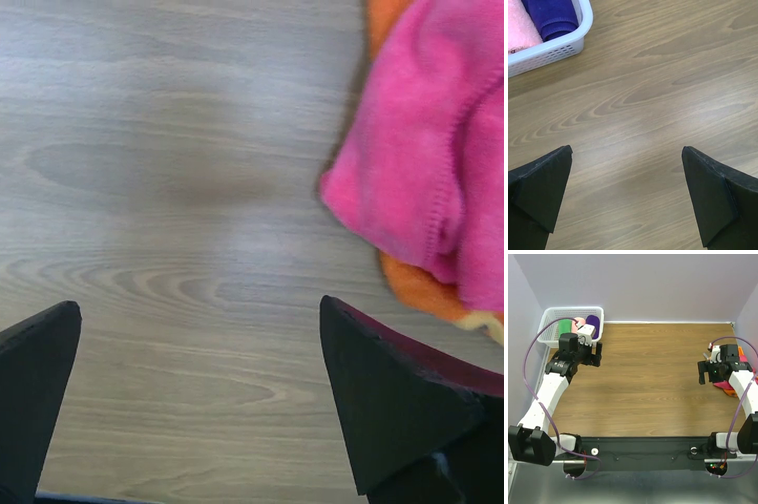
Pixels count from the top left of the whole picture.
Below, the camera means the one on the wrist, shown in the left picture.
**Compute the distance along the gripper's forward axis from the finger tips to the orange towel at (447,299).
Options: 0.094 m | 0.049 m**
0.049 m

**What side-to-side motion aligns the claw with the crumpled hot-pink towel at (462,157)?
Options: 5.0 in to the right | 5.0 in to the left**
5.0 in to the right

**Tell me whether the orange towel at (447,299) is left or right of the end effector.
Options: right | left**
right

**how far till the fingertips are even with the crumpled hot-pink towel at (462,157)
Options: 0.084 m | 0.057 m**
0.084 m

